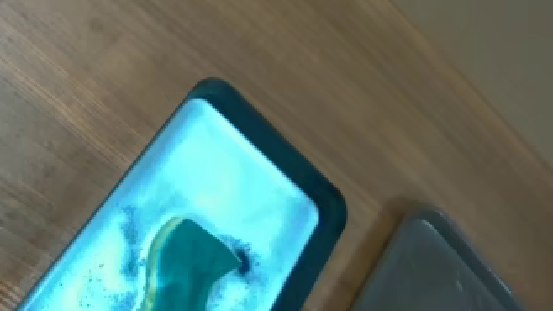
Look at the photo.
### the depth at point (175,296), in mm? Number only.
414

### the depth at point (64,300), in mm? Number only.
386

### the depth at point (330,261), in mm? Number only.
536

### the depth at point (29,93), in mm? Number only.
409

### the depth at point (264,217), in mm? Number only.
496

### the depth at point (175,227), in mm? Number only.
422

